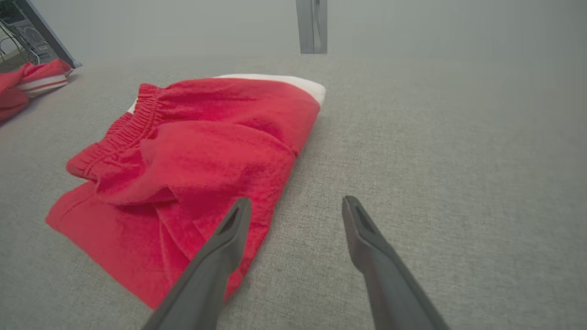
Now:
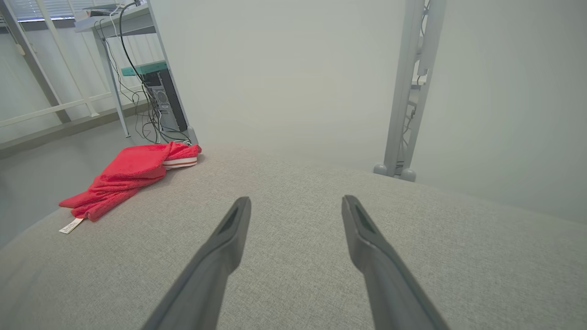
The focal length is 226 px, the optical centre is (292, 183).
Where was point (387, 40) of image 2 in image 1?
out of view
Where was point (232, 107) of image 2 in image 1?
[113, 17]
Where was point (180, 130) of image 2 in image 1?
hidden
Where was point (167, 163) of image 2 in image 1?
[24, 87]
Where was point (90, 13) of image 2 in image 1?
out of view
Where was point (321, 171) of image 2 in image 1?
[216, 54]
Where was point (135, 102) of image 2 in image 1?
[6, 55]
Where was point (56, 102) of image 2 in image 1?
out of view
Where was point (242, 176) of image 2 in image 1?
[121, 78]
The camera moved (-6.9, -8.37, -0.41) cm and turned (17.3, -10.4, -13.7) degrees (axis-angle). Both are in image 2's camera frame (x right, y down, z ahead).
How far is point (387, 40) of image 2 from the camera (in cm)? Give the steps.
Same point in image 1: out of view, so can't triangulate
Depth ≈ 51.1 cm
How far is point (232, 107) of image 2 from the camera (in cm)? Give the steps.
Same point in image 1: (113, 17)
Lens distortion: too large to triangulate
Depth ≈ 91.0 cm
